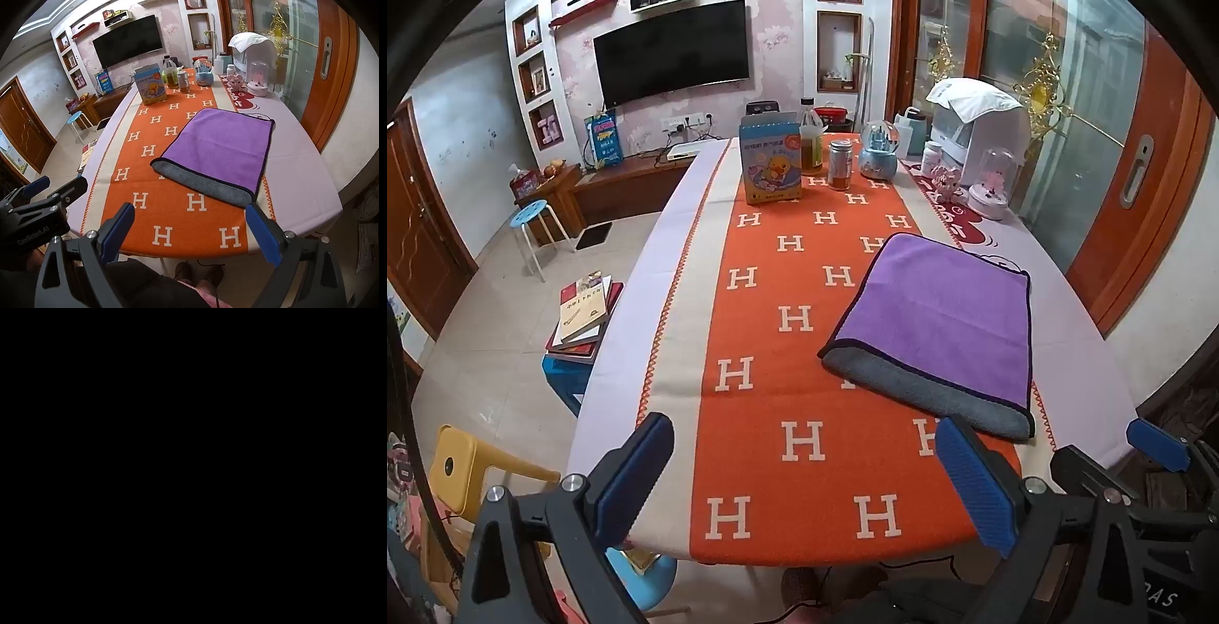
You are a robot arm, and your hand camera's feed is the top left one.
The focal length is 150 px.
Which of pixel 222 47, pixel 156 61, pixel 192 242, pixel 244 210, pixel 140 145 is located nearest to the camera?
pixel 192 242

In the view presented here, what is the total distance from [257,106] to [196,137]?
31.7cm

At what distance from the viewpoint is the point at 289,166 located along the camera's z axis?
341 mm

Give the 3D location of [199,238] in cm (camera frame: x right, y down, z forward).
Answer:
(2.1, 15.9, 27.5)

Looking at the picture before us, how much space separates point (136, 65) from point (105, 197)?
2346 mm

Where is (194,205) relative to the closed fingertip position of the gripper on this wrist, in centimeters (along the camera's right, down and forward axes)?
(0.8, 6.2, 19.4)

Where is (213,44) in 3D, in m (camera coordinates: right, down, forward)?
(0.331, -1.657, 1.519)

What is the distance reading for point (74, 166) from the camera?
63.56 inches

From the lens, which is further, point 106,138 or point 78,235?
point 106,138

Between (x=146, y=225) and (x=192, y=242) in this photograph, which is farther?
(x=146, y=225)

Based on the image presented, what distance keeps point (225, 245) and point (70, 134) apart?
3345 millimetres

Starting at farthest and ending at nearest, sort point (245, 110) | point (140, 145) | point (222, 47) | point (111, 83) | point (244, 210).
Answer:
point (111, 83)
point (222, 47)
point (245, 110)
point (140, 145)
point (244, 210)

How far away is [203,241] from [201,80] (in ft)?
2.35

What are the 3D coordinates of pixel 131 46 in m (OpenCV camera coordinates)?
(-0.899, -1.780, 1.553)

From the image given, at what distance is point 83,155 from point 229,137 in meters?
0.93

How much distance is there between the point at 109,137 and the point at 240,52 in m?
0.72

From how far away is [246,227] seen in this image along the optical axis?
0.890 ft

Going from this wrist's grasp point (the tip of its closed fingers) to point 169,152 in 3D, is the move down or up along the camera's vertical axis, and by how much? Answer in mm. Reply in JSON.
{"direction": "up", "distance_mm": 67}

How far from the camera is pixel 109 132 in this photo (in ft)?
1.89

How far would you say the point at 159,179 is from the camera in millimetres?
383

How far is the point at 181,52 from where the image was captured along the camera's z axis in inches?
68.79

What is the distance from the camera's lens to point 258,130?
434mm

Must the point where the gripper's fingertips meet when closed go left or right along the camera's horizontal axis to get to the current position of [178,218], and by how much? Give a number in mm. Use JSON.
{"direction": "left", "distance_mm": 27}

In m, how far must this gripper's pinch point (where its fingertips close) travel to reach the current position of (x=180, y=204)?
0.21

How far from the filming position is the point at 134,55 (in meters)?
1.68

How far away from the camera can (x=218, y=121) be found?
48.3 cm
